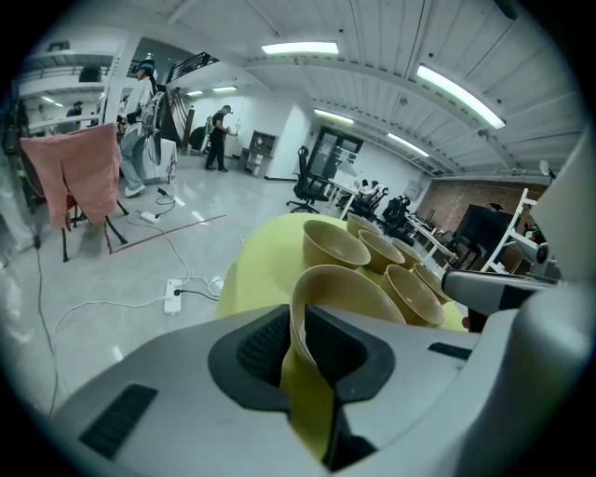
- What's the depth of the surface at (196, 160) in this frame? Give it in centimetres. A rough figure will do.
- Depth: 295 centimetres.
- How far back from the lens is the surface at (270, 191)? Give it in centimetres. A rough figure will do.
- 319 centimetres or so.
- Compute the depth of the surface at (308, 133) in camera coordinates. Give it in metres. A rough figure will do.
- 4.58 metres from the camera.
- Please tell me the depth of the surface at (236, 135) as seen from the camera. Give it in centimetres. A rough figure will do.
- Around 384 centimetres.
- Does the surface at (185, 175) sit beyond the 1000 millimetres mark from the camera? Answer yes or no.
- Yes
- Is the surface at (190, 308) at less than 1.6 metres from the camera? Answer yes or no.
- Yes
